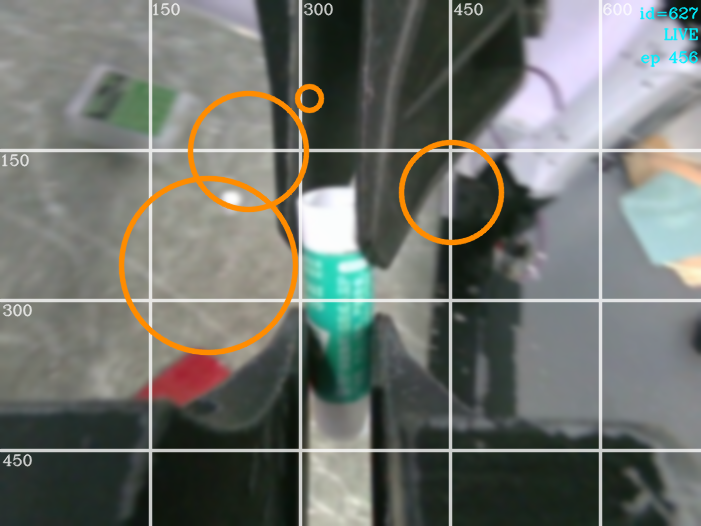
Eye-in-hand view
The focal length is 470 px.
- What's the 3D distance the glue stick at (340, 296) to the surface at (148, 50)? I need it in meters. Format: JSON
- {"result_m": 0.648}
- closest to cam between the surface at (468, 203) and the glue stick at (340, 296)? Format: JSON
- {"result": "glue stick at (340, 296)"}
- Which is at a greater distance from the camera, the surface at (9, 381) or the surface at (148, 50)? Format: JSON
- {"result": "surface at (148, 50)"}
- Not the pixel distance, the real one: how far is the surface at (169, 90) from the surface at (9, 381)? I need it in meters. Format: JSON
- {"result_m": 0.348}
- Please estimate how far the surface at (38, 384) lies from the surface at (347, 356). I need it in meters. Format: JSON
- {"result_m": 0.433}
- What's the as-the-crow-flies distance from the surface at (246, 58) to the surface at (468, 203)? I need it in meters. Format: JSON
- {"result_m": 0.379}
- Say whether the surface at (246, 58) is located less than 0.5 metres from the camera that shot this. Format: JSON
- {"result": false}
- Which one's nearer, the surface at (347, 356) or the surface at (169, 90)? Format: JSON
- {"result": "surface at (347, 356)"}
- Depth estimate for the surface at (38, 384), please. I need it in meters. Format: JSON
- {"result_m": 0.427}
